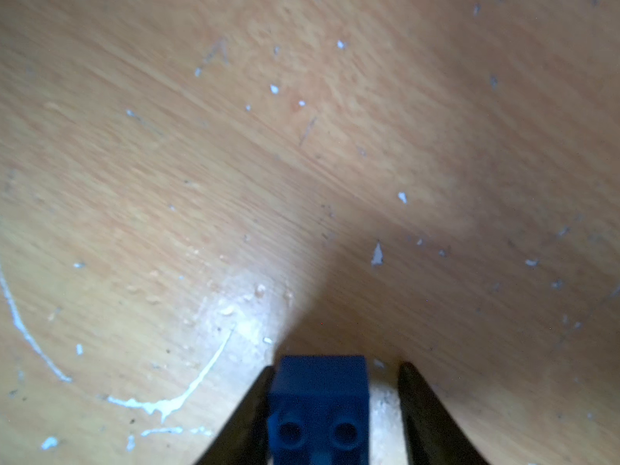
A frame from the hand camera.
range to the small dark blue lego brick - 7 cm
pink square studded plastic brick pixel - no pink square studded plastic brick in view
